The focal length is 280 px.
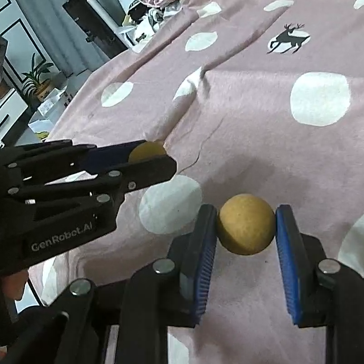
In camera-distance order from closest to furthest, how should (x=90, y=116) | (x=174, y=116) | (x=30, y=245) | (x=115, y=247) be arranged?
(x=30, y=245) < (x=115, y=247) < (x=174, y=116) < (x=90, y=116)

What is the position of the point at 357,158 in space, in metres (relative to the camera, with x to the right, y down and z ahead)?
(0.152, -0.018, 0.209)

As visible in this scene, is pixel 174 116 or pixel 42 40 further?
pixel 42 40

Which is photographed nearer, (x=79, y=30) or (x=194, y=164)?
(x=194, y=164)

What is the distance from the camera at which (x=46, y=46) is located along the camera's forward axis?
214.2 cm

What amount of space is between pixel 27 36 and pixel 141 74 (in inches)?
89.88

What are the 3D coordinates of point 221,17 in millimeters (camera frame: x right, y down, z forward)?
(71, -348, 517)

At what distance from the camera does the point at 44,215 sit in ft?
0.416

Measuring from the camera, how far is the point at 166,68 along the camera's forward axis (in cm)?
48.5

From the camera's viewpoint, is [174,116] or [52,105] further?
[52,105]

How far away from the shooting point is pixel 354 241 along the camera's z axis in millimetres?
167

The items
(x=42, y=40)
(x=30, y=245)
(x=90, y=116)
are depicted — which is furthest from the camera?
(x=42, y=40)

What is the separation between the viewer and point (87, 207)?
0.424 feet

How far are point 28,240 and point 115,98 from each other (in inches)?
17.05

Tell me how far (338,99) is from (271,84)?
0.082 meters

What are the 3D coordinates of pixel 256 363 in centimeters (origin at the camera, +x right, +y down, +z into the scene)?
(3.6, 11.1, 13.8)

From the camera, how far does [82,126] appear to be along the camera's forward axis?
491 mm

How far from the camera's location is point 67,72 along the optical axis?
231.0 centimetres

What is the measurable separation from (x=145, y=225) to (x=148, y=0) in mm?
738

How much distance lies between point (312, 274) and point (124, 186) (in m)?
0.119

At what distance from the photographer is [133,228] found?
0.287 meters

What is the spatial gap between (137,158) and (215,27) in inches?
17.27

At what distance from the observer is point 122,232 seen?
29.0cm
